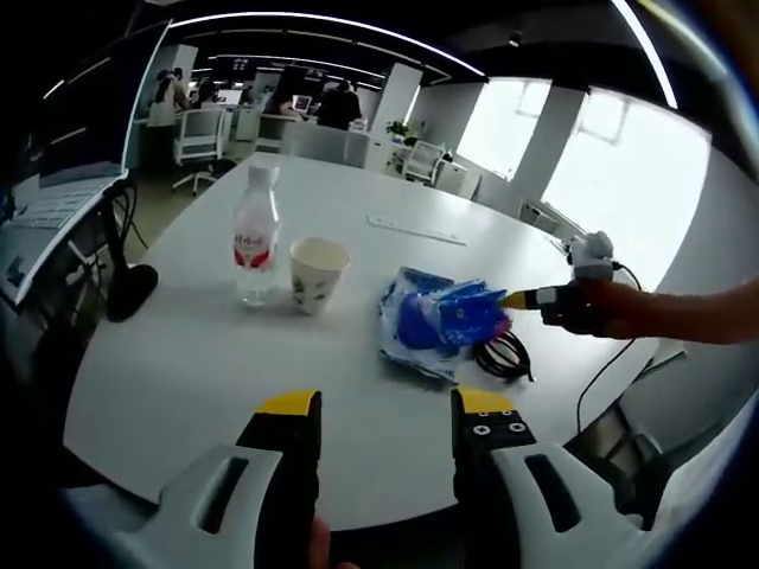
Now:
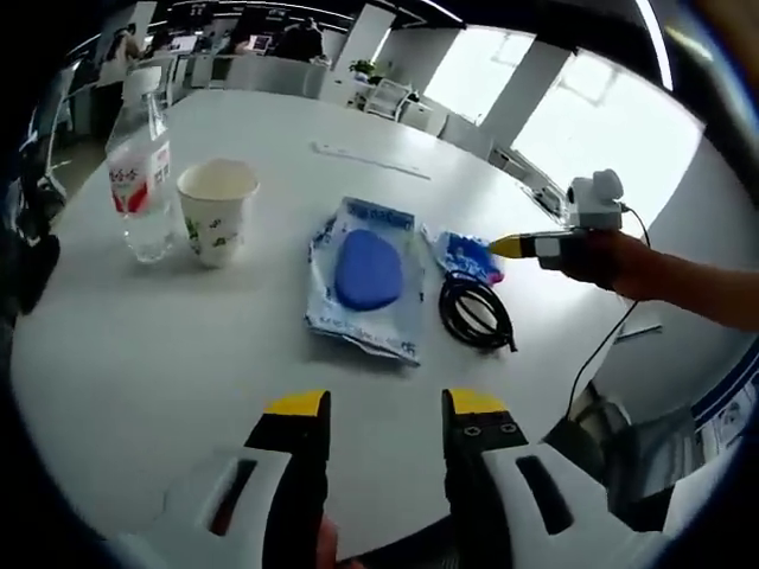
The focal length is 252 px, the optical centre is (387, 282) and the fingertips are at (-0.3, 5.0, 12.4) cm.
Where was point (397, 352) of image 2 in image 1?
[443, 375]
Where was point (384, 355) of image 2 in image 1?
[434, 376]
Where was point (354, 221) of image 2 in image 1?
[409, 285]
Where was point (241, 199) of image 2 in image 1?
[340, 271]
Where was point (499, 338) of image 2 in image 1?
[520, 370]
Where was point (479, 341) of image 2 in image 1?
[504, 373]
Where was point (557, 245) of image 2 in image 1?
[554, 295]
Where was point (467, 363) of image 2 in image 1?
[494, 389]
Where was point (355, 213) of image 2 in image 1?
[409, 280]
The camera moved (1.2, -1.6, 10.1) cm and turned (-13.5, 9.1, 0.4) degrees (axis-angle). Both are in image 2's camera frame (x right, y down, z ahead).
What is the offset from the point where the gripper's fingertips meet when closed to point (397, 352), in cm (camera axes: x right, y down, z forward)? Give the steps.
In image 1: (443, 375)
Lens distortion: too large to triangulate
Depth ≈ 19.7 cm
Right of the camera ≈ 0.9 cm
Down from the camera ≈ 5.6 cm
Offset = (right, down, depth) − fingertips = (0.9, 5.6, 19.7) − (-0.3, 5.0, 12.4) = (1.2, 0.6, 7.3) cm
Would the fingertips close on that exact spot? no
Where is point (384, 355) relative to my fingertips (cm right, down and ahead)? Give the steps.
In image 1: (434, 376)
Lens distortion: too large to triangulate
Depth ≈ 19.1 cm
Right of the camera = (x − centre x) × depth / focal length = (384 − 387) × 19.1 / 252 = -0.2 cm
Down from the camera = (y − centre y) × depth / focal length = (355 − 282) × 19.1 / 252 = 5.5 cm
Offset = (right, down, depth) − fingertips = (-0.2, 5.5, 19.1) − (-0.3, 5.0, 12.4) = (0.1, 0.5, 6.7) cm
Would the fingertips close on that exact spot? no
